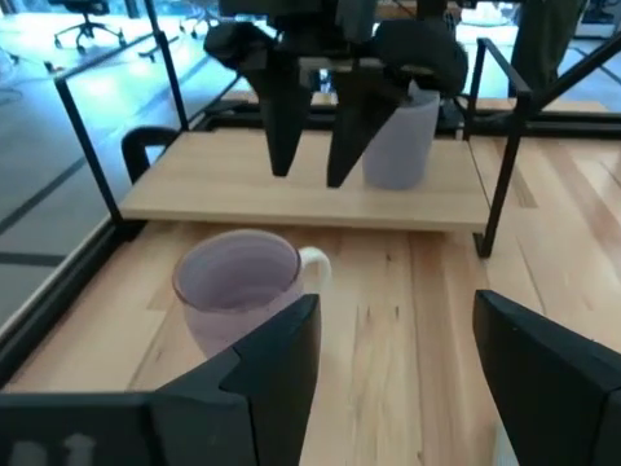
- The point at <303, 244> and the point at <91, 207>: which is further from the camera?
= point at <91, 207>
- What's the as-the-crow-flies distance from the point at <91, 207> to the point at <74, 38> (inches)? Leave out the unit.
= 120.2
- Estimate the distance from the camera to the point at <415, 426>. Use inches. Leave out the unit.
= 11.7
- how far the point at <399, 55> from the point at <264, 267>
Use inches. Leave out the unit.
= 7.0
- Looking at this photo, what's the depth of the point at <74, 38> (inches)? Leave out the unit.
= 167.0
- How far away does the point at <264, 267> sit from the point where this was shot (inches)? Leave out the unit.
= 12.8
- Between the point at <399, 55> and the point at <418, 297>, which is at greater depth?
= point at <418, 297>
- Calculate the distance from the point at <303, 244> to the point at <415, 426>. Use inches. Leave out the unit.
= 9.2
